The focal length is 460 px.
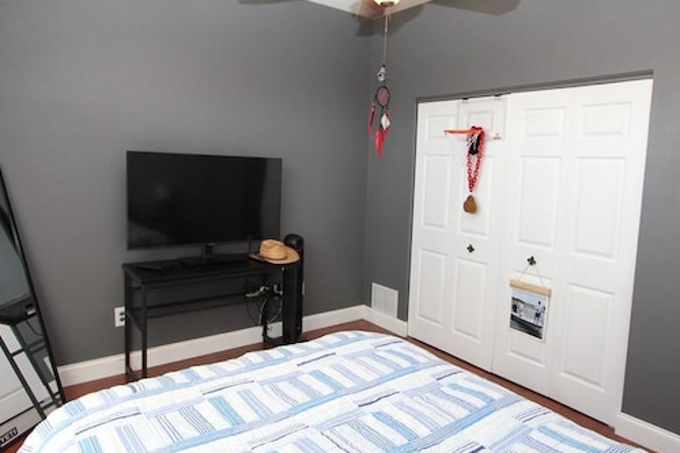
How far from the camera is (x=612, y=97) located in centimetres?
244

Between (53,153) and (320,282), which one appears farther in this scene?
(320,282)

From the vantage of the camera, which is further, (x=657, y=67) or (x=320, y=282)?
(x=320, y=282)

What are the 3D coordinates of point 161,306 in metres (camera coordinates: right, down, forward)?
(-1.21, 0.54, 3.27)

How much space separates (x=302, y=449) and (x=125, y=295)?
2187mm

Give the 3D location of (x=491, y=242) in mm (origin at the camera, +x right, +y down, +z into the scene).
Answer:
(1077, 113, 3168)

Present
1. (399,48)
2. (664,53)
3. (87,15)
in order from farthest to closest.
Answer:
(399,48) > (87,15) > (664,53)

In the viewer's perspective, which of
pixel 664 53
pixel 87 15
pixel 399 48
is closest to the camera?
pixel 664 53

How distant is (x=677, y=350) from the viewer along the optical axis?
7.39ft

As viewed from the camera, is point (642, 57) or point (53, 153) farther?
point (53, 153)

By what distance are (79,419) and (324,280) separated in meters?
2.64

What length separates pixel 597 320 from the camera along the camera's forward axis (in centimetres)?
261

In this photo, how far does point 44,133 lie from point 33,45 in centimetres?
50

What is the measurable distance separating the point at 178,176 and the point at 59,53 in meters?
0.96

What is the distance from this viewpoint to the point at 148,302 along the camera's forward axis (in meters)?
3.26

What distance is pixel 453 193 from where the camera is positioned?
135 inches

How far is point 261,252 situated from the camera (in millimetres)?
3356

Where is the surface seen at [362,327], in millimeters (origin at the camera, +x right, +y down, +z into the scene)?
(212, 894, 4137)

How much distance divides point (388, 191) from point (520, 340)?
5.33 ft

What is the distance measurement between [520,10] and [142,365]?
3.32 m

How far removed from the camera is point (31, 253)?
2.85m

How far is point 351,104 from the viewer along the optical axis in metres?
3.93

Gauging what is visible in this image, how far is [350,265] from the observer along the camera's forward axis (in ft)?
13.7
